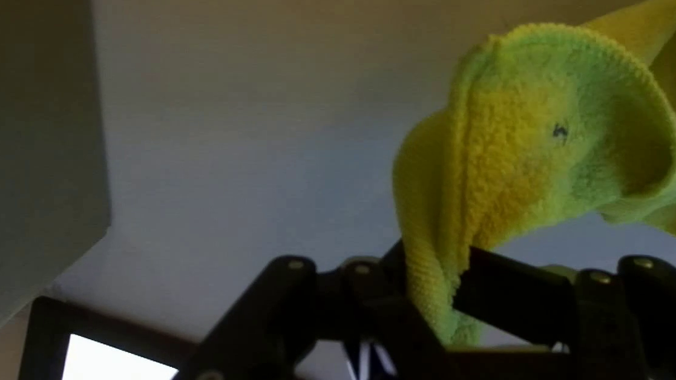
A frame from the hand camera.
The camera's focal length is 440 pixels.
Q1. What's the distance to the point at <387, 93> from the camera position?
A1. Depth: 24.1 cm.

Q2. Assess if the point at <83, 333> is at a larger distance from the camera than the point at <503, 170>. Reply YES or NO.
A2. YES

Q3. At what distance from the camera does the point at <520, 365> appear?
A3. 9.0 cm.

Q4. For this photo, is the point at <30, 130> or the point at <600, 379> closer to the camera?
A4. The point at <600, 379> is closer.

